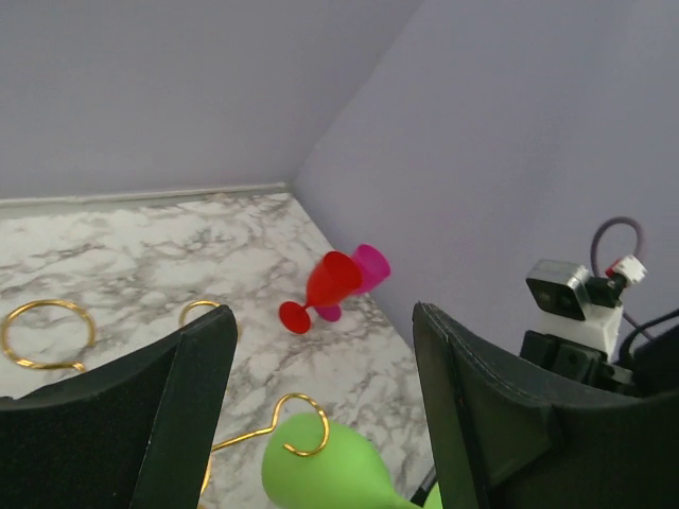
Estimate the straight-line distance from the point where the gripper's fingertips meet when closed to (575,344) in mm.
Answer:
240

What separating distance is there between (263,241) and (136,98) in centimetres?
38.0

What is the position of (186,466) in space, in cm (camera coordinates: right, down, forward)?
(-3.8, 5.0, 10.0)

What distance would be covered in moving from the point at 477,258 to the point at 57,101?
30.92 inches

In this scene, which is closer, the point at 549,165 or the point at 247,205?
the point at 549,165

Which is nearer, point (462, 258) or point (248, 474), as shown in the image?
point (248, 474)

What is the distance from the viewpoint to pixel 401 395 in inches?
34.10

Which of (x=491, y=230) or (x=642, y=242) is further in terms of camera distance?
(x=491, y=230)

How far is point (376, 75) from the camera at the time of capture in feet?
3.125

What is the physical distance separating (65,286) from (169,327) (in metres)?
0.154

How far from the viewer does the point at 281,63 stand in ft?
2.486

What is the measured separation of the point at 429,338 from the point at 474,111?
0.828 metres

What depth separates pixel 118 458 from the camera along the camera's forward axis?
7.0 cm

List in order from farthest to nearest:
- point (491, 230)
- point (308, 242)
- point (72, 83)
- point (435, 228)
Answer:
point (308, 242) > point (435, 228) > point (491, 230) > point (72, 83)

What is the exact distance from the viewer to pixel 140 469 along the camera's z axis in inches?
3.07

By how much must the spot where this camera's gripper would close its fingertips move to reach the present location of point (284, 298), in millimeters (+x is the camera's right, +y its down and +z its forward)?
(-111, 59, 693)

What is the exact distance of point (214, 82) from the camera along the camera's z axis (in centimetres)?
69.6

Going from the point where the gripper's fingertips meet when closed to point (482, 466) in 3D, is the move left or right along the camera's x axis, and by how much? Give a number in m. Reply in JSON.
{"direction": "right", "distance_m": 0.034}

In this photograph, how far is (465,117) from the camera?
2.815ft

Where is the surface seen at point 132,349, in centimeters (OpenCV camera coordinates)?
(-30.3, 12.8, 59.1)

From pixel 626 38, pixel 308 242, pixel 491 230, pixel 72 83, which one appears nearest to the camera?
pixel 72 83

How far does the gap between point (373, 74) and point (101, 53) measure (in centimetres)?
59.0

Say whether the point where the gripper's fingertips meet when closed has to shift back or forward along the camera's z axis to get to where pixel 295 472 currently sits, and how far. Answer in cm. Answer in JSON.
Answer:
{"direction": "forward", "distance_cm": 15.7}

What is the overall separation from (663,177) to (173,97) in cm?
82.1

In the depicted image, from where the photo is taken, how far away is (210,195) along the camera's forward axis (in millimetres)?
904

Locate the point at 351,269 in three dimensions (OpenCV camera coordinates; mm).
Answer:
(15, 18, 759)

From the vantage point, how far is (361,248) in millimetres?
822
